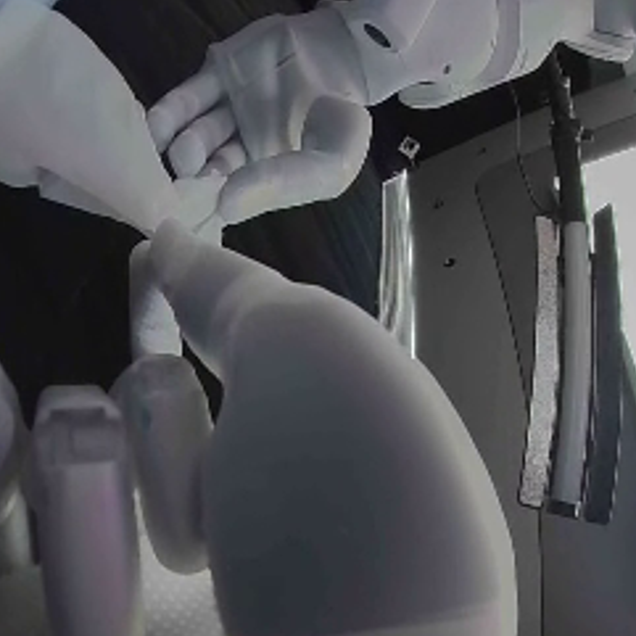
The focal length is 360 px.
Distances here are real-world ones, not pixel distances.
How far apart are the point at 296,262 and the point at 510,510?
3.797 feet

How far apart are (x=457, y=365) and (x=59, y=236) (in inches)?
66.67

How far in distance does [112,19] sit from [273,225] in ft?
2.422

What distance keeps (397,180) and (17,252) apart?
8.848ft

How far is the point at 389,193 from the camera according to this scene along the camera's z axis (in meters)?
2.720

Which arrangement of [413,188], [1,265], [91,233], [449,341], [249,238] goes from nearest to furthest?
[1,265], [91,233], [249,238], [449,341], [413,188]

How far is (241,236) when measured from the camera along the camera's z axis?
1.038m

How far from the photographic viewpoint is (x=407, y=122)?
265.5 cm

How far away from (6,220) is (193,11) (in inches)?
38.98

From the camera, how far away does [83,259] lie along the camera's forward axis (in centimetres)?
54.9

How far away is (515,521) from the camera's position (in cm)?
125.2

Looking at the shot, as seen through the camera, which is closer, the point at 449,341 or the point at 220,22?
the point at 220,22

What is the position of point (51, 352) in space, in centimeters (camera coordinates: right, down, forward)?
(-42.7, 3.9, 46.2)

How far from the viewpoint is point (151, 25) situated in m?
0.843

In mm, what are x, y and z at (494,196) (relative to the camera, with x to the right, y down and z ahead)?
(1176, -632, 2206)

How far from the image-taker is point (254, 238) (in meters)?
1.114

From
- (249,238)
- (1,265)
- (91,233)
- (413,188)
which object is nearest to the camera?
(1,265)

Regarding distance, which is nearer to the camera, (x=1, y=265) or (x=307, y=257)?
(x=1, y=265)

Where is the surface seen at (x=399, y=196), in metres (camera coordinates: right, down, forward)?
(0.630, -0.724, 2.643)

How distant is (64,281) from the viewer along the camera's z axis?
508 mm

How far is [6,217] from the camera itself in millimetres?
422

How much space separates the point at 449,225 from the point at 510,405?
107.5 cm
